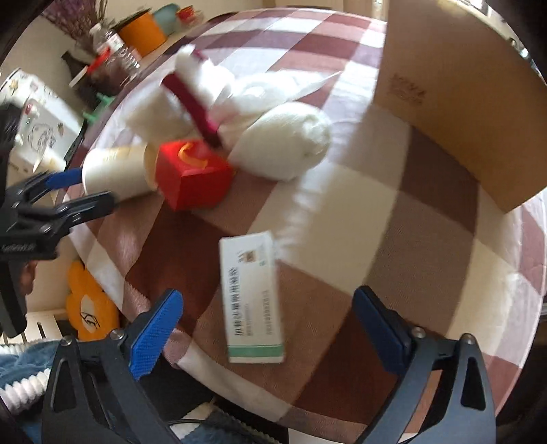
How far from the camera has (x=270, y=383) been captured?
13.4 centimetres

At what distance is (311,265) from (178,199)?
11.2cm

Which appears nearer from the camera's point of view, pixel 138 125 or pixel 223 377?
pixel 223 377

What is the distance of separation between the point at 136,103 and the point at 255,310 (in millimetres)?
228

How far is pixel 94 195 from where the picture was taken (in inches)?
4.98

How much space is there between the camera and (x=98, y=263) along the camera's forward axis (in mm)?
199

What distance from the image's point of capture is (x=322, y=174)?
176mm

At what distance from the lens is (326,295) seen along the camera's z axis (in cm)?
14.8

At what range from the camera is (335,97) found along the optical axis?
201 millimetres

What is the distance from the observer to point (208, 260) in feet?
0.57

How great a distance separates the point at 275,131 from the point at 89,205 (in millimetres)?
158

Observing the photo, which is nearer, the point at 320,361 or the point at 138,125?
the point at 320,361

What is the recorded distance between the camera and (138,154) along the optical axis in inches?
7.04

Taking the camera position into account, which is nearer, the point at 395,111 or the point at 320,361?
the point at 320,361

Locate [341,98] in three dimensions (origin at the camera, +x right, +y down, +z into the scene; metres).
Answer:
(0.085, -0.149, 0.199)

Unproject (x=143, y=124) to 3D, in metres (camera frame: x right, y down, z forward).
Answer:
(-0.140, -0.116, 0.184)

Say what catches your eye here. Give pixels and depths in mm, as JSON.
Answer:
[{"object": "carton", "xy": [251, 301], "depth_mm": 129}]

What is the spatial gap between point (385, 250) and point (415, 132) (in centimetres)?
14.2
